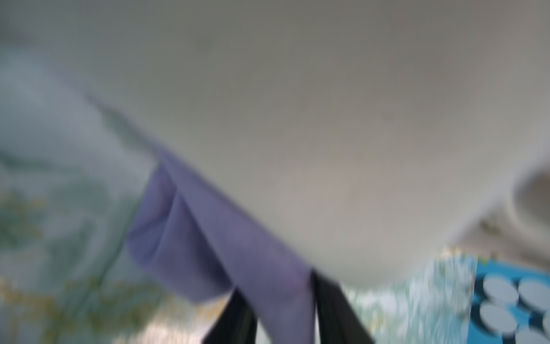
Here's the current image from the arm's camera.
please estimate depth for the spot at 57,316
0.070 m
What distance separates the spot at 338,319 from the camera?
0.061 m
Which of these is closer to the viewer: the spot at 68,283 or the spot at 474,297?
the spot at 68,283
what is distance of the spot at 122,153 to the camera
0.079 m
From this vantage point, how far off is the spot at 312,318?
0.072 m
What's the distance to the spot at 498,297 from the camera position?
0.621 m
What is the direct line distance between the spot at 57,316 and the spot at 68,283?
0.011 m
